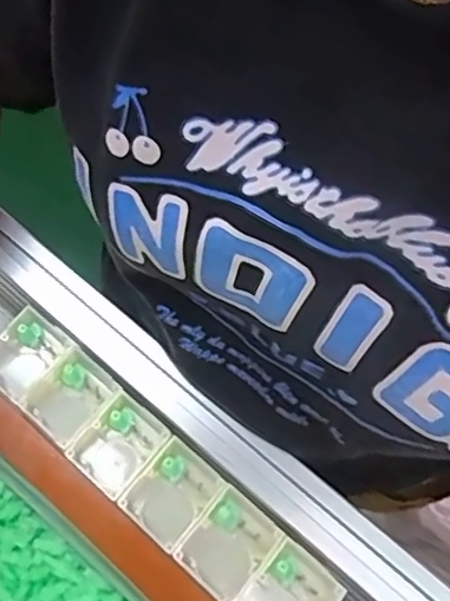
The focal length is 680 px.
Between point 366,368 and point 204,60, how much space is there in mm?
131

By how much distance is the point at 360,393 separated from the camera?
0.282m

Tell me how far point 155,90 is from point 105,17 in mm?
31

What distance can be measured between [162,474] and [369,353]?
0.138m

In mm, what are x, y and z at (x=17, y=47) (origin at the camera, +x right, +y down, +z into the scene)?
(-93, -113, 289)

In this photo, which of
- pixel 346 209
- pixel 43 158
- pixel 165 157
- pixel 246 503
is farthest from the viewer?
pixel 43 158

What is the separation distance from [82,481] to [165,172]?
0.554 feet

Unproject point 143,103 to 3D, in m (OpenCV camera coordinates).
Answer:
(-0.031, -0.074, 0.246)

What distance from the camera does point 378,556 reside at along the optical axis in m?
0.386

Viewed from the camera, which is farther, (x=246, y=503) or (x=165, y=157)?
(x=246, y=503)

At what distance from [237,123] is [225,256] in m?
0.053

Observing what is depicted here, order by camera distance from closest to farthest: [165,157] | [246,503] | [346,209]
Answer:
[346,209] < [165,157] < [246,503]

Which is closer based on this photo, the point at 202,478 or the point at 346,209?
the point at 346,209

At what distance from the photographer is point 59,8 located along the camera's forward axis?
244mm

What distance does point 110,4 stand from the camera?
229mm

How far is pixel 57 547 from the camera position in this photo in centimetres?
38.6

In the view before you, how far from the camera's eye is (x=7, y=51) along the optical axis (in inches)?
11.52

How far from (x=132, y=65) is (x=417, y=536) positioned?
702 millimetres

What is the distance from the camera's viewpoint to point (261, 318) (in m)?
0.283

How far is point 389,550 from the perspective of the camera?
390 millimetres

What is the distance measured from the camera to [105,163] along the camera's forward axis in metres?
0.274

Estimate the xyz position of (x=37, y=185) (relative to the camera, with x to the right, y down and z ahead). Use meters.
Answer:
(-0.159, -0.097, 0.552)

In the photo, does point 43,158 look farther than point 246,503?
Yes
